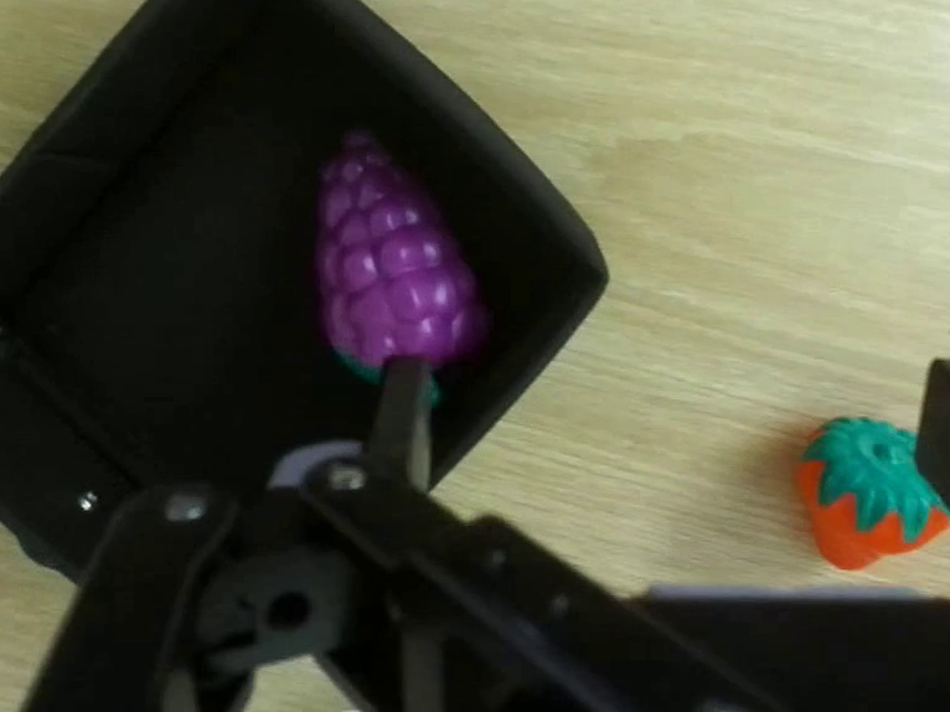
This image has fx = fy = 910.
Q: A tool is carried from the strawberry at (x=863, y=494) straight over to the grape at (x=401, y=263). Does it head right or left in the picture?
A: Left.
Q: Looking from the camera, where would a wedge on the grape at (x=401, y=263) stop it from drifting sideways into the strawberry at (x=863, y=494), right or left?
A: Right.
